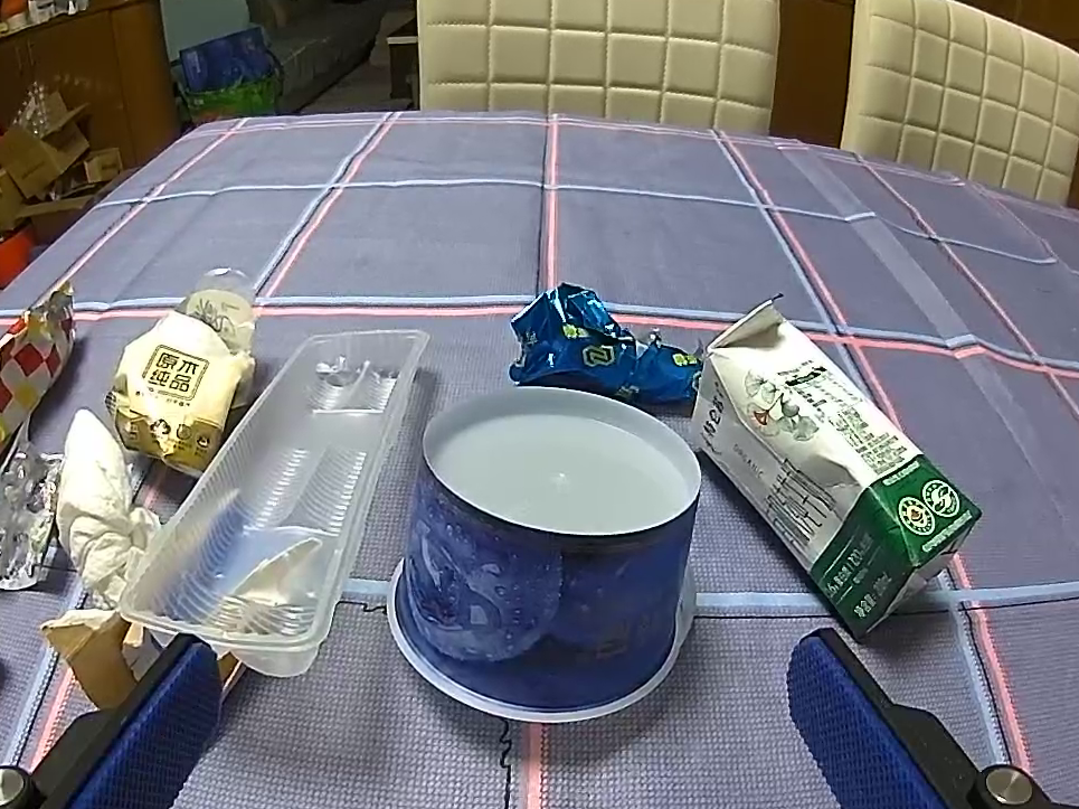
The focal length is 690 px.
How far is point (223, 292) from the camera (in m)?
0.28
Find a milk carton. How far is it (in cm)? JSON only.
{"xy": [830, 463], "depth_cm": 18.8}
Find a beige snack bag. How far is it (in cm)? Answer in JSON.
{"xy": [181, 391], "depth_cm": 23.2}
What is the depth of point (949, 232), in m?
0.45
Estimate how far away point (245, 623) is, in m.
0.17
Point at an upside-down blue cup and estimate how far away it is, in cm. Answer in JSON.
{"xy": [550, 558], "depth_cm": 14.2}
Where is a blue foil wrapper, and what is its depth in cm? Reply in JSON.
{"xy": [595, 351], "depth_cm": 25.9}
